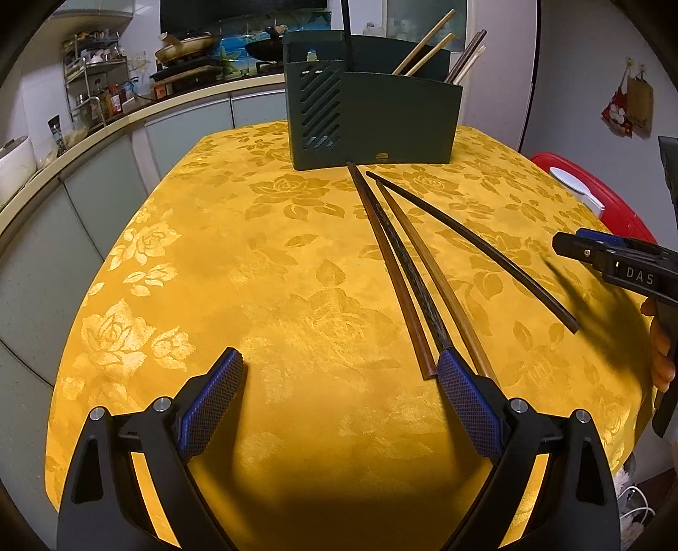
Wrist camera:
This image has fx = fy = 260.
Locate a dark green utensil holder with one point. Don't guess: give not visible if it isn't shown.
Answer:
(373, 123)
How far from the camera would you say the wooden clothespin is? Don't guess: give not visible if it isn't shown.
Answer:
not visible
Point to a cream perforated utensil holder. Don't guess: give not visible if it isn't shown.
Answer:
not visible
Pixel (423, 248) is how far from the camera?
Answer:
0.178 m
